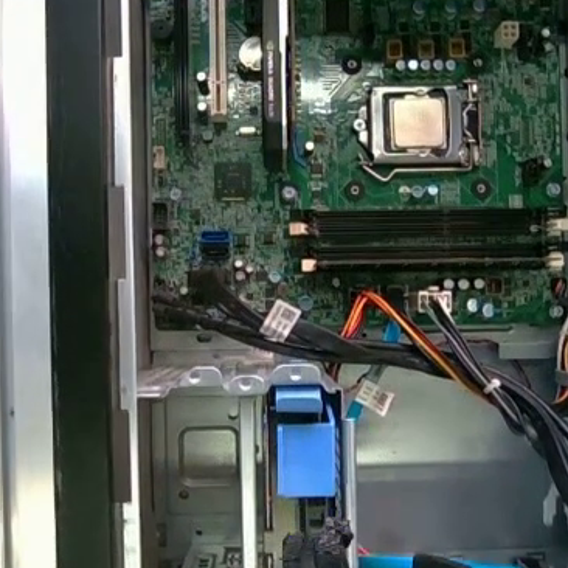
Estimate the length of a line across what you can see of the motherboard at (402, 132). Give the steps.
Real span ≈ 24.2 cm
Opposite edges: (152, 132), (561, 132)
Span in the image = 561 − 152 = 409 px
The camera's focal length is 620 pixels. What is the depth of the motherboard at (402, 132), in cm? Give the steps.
Depth = focal length × real span / span in the image = 620 × 24.2 / 409 = 36.7 cm
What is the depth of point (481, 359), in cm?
37.1
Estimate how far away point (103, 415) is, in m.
0.20
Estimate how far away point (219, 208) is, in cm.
35.9
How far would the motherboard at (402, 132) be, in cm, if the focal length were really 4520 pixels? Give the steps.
Depth = focal length × real span / span in the image = 4520 × 24.2 / 409 = 267.4 cm
